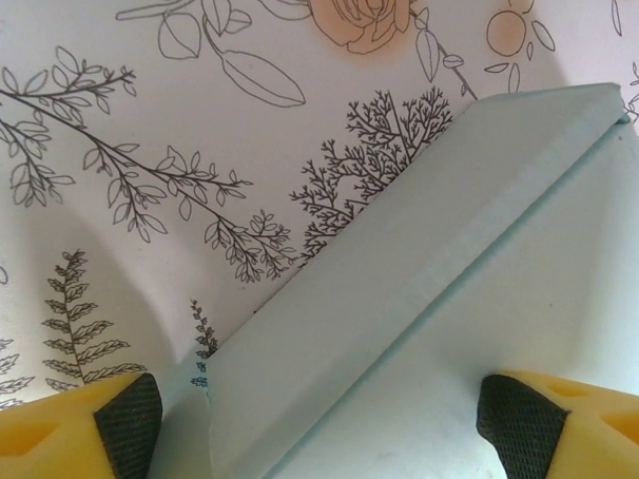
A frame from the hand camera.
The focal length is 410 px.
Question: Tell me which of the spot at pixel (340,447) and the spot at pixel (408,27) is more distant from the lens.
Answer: the spot at pixel (408,27)

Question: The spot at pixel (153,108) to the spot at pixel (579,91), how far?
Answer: 3.5 inches

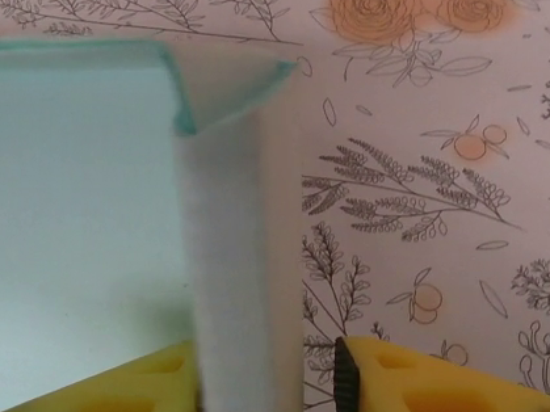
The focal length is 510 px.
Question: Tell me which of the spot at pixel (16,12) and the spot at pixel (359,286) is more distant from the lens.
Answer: the spot at pixel (16,12)

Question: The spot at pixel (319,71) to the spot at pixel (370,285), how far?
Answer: 3.6 inches

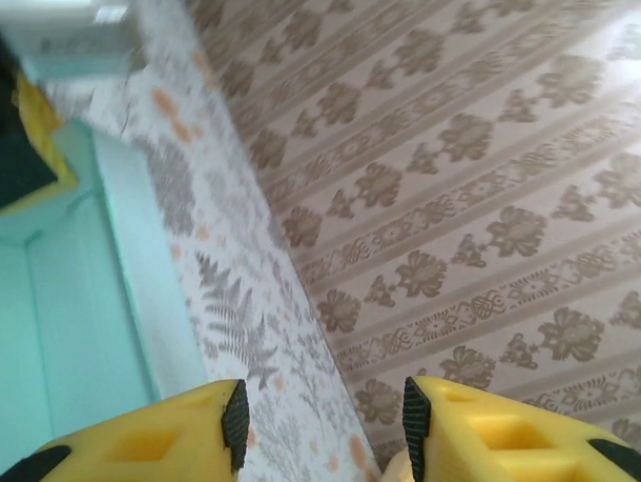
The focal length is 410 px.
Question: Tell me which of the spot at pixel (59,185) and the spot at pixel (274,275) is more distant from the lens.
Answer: the spot at pixel (274,275)

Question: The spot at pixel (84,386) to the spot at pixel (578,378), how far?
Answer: 20.9 inches

